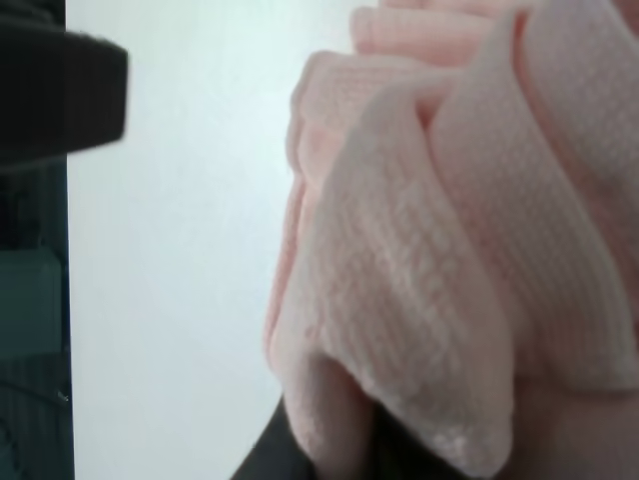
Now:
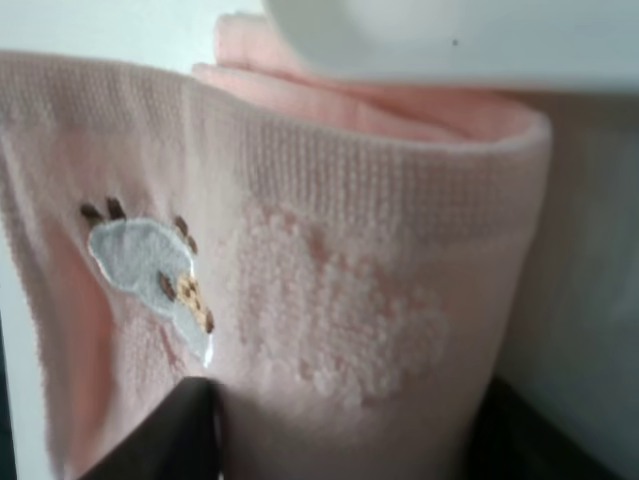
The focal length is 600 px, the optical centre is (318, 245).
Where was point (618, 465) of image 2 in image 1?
on the gripper
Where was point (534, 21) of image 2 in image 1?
out of view
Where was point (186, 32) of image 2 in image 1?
out of view
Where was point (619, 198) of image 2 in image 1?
out of view
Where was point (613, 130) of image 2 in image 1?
out of view
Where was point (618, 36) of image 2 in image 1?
out of view
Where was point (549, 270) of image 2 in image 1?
out of view
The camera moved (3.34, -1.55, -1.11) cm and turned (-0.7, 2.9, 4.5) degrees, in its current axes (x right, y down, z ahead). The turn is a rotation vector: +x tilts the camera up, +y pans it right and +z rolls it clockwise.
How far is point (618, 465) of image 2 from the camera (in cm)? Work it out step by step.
Match in image 1: it moves with the camera, so can't triangulate
Depth ≈ 9.8 cm
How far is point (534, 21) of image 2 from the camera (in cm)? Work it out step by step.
Match in image 1: out of view, so can't triangulate
Depth ≈ 9.9 cm
